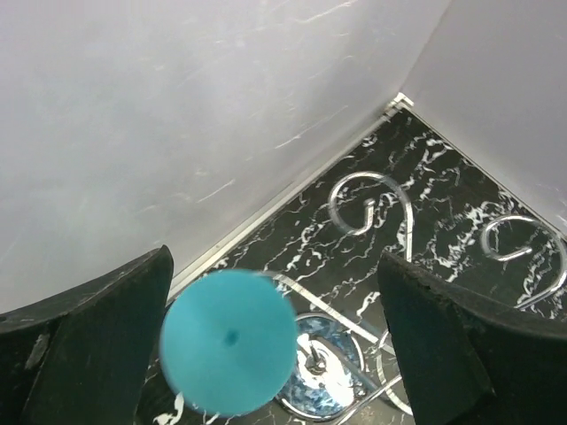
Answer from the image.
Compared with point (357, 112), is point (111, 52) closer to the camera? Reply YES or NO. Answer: YES
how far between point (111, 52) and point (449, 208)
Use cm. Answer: 59.3 centimeters
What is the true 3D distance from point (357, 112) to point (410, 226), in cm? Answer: 22.0 centimeters
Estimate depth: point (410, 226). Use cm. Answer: 59.9 centimeters
